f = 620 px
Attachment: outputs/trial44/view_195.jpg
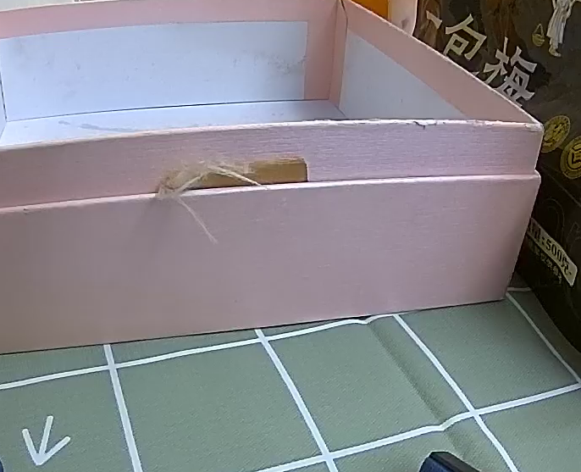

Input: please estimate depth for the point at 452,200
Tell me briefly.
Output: Around 19.3 cm.
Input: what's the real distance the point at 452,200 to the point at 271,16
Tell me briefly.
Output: About 19.8 cm, straight-line.
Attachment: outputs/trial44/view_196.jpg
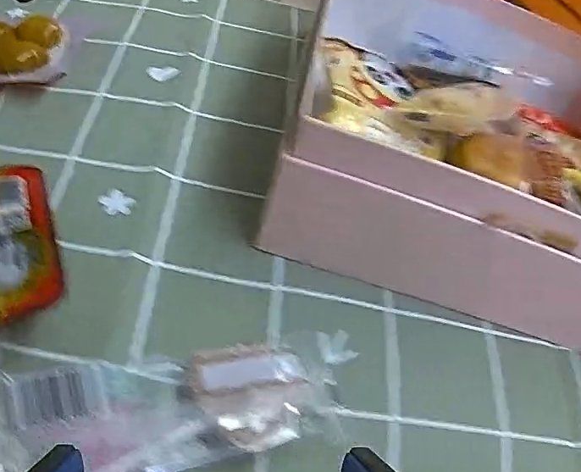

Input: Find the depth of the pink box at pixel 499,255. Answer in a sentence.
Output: I'd say 24.0 cm.
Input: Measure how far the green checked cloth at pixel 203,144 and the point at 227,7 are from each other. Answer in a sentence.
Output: It's about 14.8 cm.
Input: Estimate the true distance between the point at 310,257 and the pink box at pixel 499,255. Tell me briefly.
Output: Estimated: 7.7 cm.
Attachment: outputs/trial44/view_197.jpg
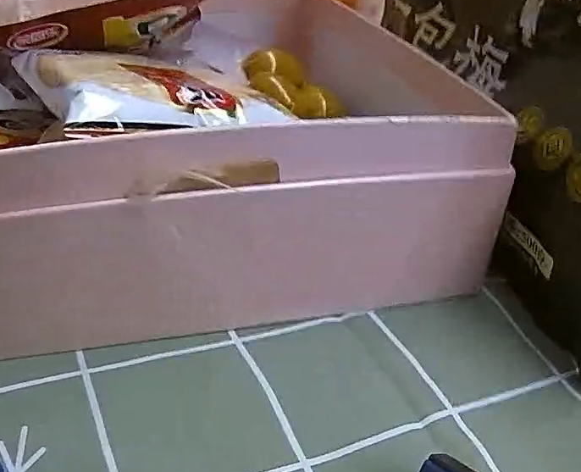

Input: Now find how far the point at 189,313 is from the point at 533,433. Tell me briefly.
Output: Close to 11.0 cm.
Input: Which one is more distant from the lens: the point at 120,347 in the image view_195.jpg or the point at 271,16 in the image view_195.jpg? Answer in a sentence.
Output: The point at 271,16 in the image view_195.jpg is further away.
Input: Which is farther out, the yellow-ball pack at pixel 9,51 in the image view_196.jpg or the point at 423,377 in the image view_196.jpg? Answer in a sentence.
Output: My answer is the yellow-ball pack at pixel 9,51 in the image view_196.jpg.
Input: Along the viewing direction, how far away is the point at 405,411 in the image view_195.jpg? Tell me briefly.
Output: Roughly 17.4 cm from the viewpoint.
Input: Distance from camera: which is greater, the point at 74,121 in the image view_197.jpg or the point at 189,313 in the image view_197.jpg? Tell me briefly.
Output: Probably the point at 189,313 in the image view_197.jpg.
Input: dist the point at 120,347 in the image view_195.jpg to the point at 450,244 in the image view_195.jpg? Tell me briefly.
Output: approx 11.0 cm
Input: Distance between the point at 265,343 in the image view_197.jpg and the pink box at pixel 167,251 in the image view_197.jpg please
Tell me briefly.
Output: Straight line: 4.4 cm.
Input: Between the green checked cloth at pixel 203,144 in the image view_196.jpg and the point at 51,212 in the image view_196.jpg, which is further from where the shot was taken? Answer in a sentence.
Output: It would be the green checked cloth at pixel 203,144 in the image view_196.jpg.
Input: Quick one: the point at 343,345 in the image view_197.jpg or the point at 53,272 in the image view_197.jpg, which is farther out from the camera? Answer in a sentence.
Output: It's the point at 343,345 in the image view_197.jpg.
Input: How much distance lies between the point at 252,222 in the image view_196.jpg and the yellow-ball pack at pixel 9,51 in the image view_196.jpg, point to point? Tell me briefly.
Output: Around 16.0 cm, point to point.
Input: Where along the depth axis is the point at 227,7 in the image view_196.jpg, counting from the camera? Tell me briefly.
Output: Roughly 39.9 cm.
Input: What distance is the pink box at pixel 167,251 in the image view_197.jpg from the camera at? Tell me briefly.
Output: Roughly 17.3 cm from the viewpoint.
